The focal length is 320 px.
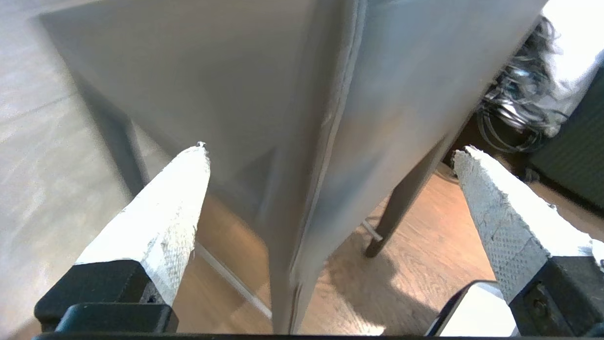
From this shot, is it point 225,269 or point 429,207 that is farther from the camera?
point 429,207

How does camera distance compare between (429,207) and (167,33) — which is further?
(429,207)

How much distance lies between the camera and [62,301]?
0.07m

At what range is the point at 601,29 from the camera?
0.80 m

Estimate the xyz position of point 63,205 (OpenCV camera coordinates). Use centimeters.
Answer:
(-62.7, 9.3, 84.0)

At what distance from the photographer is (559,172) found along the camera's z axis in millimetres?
998

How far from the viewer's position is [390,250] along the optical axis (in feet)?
2.95

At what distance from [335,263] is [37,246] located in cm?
73.3

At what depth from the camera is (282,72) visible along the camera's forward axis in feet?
1.17

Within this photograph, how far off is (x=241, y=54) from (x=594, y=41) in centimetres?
95.5

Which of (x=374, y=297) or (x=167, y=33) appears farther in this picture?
(x=374, y=297)

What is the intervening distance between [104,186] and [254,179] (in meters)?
0.82

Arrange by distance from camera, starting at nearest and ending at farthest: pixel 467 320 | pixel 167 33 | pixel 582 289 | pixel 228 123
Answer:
pixel 582 289
pixel 228 123
pixel 167 33
pixel 467 320

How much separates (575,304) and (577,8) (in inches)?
43.08

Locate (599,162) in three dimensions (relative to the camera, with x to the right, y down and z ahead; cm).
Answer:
(87.0, -2.3, 91.4)

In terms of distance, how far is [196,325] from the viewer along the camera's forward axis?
0.71 m

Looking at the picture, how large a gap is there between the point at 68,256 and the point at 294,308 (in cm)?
70.4

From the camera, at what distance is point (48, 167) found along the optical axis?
35.67 inches

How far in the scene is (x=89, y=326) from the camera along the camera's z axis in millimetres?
62

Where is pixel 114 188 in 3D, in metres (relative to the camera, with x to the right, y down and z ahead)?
(-0.523, 0.051, 0.893)

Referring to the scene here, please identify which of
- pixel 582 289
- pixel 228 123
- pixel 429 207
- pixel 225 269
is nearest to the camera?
pixel 582 289

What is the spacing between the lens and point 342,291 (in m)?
0.81

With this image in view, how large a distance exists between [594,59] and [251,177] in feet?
3.40
